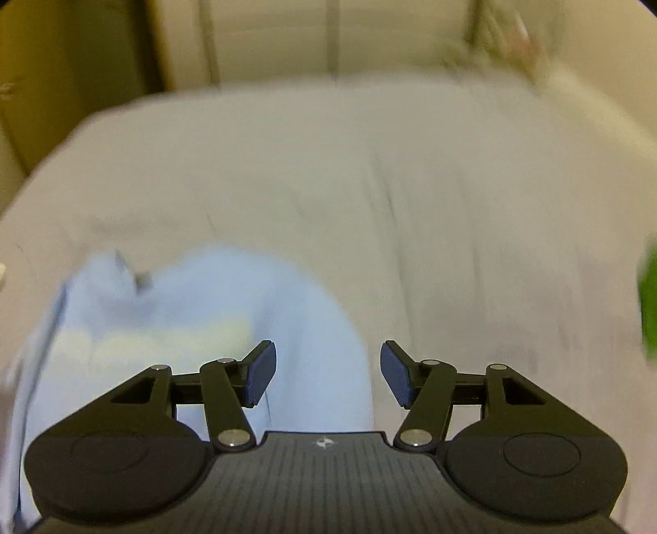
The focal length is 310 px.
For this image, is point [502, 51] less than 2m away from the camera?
yes
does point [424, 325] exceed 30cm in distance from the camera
yes
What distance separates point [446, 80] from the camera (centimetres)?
Looks like 84.4cm.
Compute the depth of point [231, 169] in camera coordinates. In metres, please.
0.604m.
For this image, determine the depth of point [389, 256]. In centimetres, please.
Looks like 46.2cm.
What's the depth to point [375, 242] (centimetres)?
Its depth is about 47.8cm.
